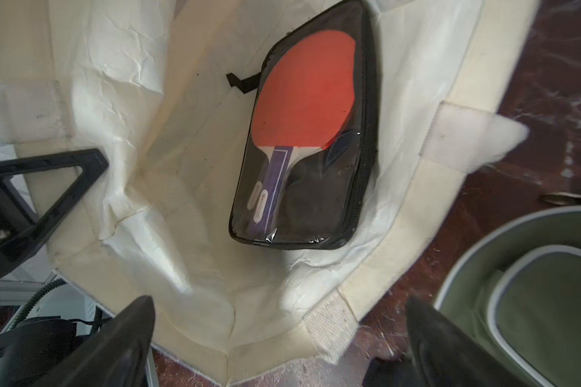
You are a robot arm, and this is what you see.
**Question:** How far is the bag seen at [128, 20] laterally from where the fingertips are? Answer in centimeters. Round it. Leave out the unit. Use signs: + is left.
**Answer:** 11

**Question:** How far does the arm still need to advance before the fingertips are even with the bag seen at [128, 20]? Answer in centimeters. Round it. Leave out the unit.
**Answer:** 14

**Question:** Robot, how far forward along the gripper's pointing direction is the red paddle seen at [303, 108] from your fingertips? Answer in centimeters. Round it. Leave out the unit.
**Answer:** 21

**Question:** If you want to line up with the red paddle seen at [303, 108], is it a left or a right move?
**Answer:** right

